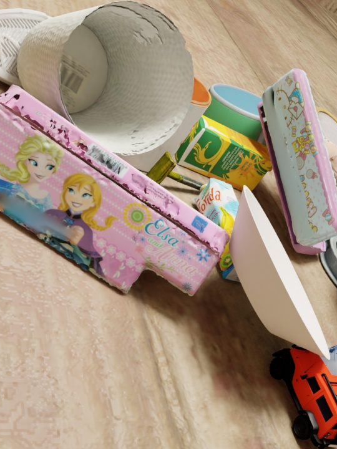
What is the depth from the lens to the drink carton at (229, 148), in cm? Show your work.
Edges: (186, 138), (264, 175)
Actual span across the view ~ 11.4 cm
Apparent span = sqrt((264 - 186)**2 + (175 - 138)**2) = 86 px
Focal length ~ 570 px
Distance from the camera = focal length * actual span / apparent span = 570 * 11.4 / 86 = 75.6 cm
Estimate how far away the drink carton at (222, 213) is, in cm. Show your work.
Edges: (203, 185), (238, 281)
Actual span across the view ~ 11.3 cm
Apparent span = sqrt((238 - 203)**2 + (281 - 185)**2) = 102 px
Distance from the camera = focal length * actual span / apparent span = 570 * 11.3 / 102 = 63.1 cm
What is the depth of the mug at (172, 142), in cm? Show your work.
Edges: (208, 90), (134, 167)
Actual span across the view ~ 12.3 cm
Apparent span = sqrt((208 - 134)**2 + (167 - 90)**2) = 107 px
Distance from the camera = focal length * actual span / apparent span = 570 * 12.3 / 107 = 65.5 cm
